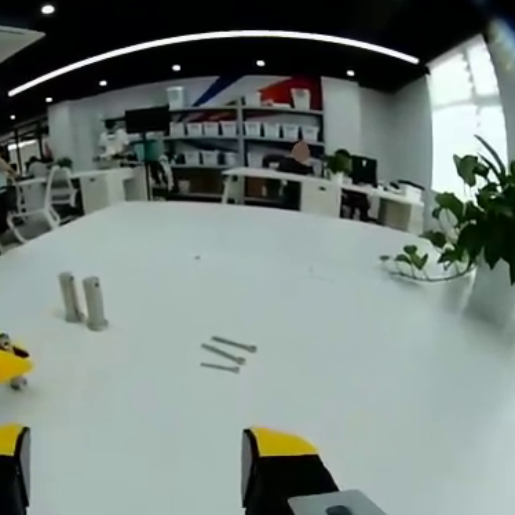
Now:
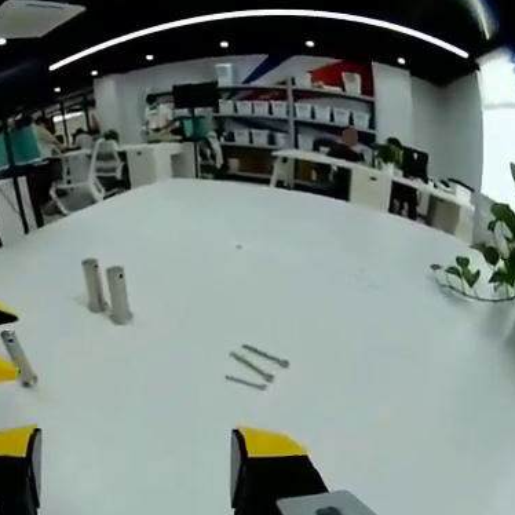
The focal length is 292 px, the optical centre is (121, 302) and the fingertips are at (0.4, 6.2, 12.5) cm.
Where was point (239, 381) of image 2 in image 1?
[213, 366]
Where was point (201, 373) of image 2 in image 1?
[178, 364]
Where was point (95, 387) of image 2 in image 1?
[82, 385]
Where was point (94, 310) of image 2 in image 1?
[71, 321]
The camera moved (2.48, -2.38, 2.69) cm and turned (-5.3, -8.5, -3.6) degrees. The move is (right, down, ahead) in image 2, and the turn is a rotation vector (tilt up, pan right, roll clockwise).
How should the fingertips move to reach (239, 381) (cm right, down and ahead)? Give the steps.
In image 1: (213, 366)
Lens distortion: significant, but it mostly cancels in the depth
Corrected for the turn = (213, 366) rotated by (5.3, 8.5, 3.6) degrees = (258, 348)
Parallax in y = 348 - 381 = -33 px
Pixels from centre = 348 - 302 = 46 px
Depth = (focal length · move down - pixels from centre · move ahead) / parallax = (292 · (-2.38) - 46 · 2.69) / (-33) = (-694.96 - 123.74) / (-33) = -818.7 / (-33) = 24.8 cm
Right of the camera ≈ 11.0 cm
Down from the camera ≈ 7.3 cm
From the fingertips = (right, down, depth) - fingertips = (11.0, 7.3, 24.8) - (0.4, 6.2, 12.5) = (10.6, 1.1, 12.3) cm
Is that point where the fingertips would close? no
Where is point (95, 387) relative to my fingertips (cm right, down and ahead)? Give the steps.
In image 1: (82, 385)
Lens distortion: small
Corrected for the turn = (82, 385) rotated by (5.3, 8.5, 3.6) degrees = (122, 355)
Parallax in y = 355 - 387 = -32 px
Pixels from centre = 355 - 302 = 53 px
Depth = (focal length · move down - pixels from centre · move ahead) / parallax = (292 · (-2.38) - 53 · 2.69) / (-32) = (-694.96 - 142.57) / (-32) = -837.53 / (-32) = 26.2 cm
Right of the camera ≈ -2.4 cm
Down from the camera ≈ 7.9 cm
From the fingertips = (right, down, depth) - fingertips = (-2.4, 7.9, 26.2) - (0.4, 6.2, 12.5) = (-2.8, 1.7, 13.7) cm
Is that point where the fingertips would close? no
